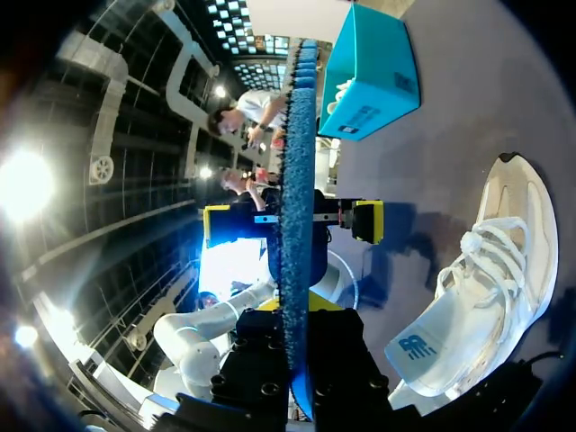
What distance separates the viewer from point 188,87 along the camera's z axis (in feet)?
13.334

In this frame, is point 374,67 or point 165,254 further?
point 165,254

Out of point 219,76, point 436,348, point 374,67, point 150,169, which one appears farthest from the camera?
point 219,76

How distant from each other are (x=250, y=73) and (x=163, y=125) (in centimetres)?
422.5

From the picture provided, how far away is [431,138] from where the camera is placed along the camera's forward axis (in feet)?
0.808

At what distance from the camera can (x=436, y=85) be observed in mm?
203

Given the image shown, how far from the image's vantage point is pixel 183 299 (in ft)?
17.794

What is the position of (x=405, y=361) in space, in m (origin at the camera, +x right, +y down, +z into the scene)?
(0.062, 0.083, 0.076)

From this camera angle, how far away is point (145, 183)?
3.731 meters

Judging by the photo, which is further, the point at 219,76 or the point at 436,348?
the point at 219,76

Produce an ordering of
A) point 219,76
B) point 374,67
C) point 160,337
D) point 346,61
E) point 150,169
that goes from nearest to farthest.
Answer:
point 374,67 → point 160,337 → point 346,61 → point 150,169 → point 219,76

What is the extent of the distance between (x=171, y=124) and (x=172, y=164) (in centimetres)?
121.3

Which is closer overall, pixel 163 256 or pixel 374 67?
pixel 374 67

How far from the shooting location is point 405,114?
1.039 ft

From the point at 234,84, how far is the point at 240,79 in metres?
0.354

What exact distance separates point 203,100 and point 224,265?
6.113 m

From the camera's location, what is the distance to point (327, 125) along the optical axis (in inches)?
19.76

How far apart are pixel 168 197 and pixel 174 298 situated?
3404mm

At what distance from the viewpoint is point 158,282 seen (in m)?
4.447

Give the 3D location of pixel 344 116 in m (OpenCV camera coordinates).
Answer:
(0.110, -0.264, 0.416)

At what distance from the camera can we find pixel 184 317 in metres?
0.392

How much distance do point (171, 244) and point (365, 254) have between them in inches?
244.27

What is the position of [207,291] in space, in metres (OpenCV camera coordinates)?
(-0.983, 0.736, 1.730)
